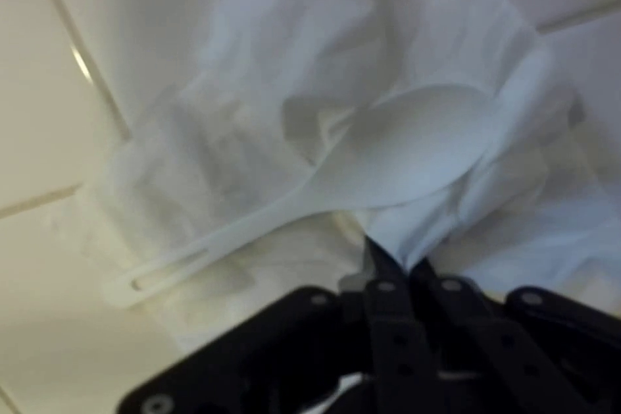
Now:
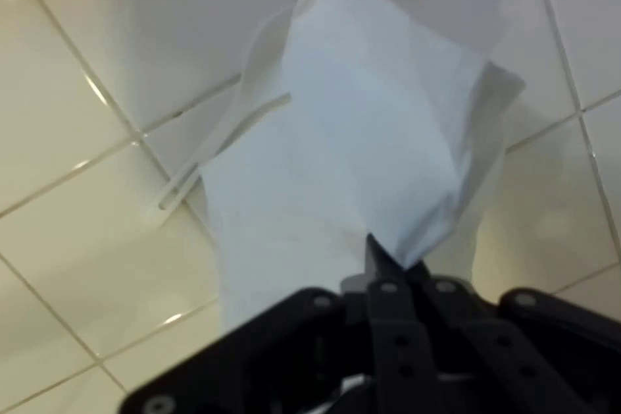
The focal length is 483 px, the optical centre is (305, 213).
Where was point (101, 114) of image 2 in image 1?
[92, 125]
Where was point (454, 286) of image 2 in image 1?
on the gripper
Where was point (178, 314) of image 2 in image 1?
hidden
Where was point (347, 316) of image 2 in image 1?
on the gripper
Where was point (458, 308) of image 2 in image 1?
on the gripper
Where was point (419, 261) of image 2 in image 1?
on the gripper
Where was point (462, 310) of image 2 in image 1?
on the gripper
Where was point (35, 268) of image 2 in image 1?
out of view
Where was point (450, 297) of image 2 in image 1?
on the gripper
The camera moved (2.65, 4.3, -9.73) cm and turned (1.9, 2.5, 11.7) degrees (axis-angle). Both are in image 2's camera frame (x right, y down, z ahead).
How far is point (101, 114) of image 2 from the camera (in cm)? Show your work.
Same point in image 1: (92, 125)
Lens distortion: small
Without the rotation = (92, 125) rotated by (-1.9, -2.5, -11.7) degrees = (55, 188)
Shift in y = 188 - 114 = 74 px
Pixels from centre = 188 - 213 = -25 px
Depth = (focal length × move down - pixels from centre × move ahead) / shift = (483 × 4.3 - (-25) × (-9.73)) / 74 = (2076.9 - 243.25) / 74 = 1833.65 / 74 = 24.8 cm
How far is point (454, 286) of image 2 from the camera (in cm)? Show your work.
Same point in image 1: it moves with the camera, so can't triangulate
Depth by eye ≈ 12.8 cm
